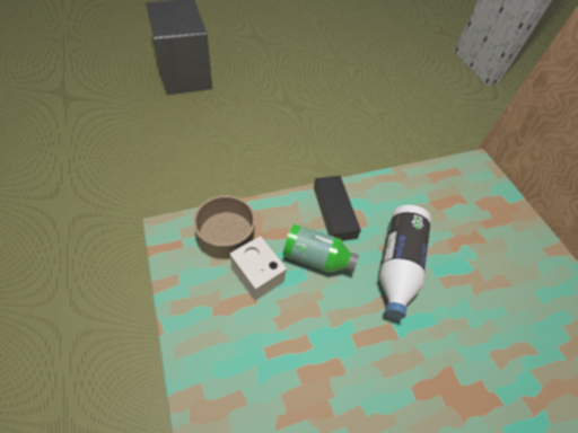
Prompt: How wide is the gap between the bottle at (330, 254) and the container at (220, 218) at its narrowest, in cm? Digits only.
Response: 5.9

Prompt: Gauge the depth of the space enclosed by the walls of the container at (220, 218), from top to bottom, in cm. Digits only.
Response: 4.5

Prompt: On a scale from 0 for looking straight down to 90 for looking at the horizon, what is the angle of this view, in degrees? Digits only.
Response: 35

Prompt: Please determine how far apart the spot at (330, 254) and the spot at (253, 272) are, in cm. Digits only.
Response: 12.6

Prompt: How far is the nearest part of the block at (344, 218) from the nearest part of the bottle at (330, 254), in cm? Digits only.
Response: 1.0

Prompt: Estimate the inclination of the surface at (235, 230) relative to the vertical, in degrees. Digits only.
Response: 90

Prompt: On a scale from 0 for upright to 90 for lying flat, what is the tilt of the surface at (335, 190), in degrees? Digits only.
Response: 90

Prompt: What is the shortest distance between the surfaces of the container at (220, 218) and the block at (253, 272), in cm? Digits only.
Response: 0.9

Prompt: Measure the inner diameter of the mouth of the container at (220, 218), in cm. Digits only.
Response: 9.5

